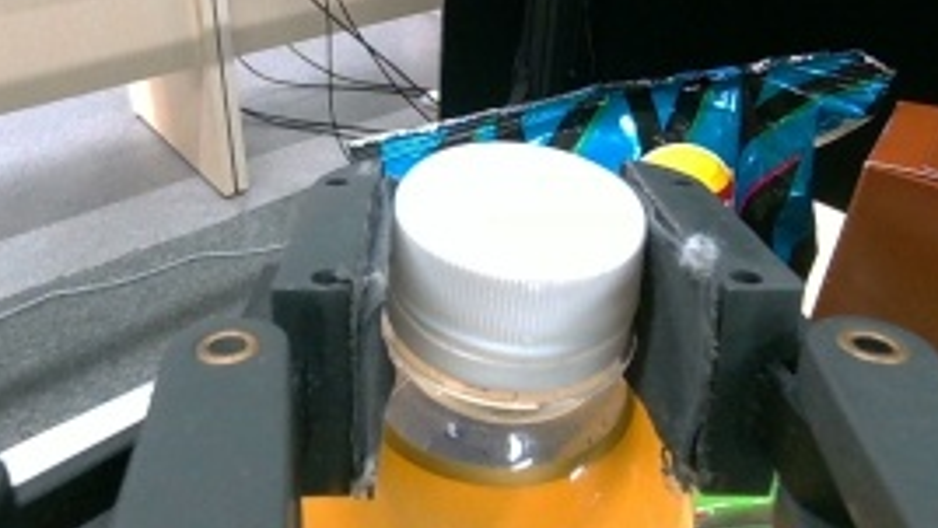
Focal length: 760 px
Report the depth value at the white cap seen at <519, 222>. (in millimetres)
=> 87
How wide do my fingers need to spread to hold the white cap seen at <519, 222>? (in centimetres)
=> 2.8
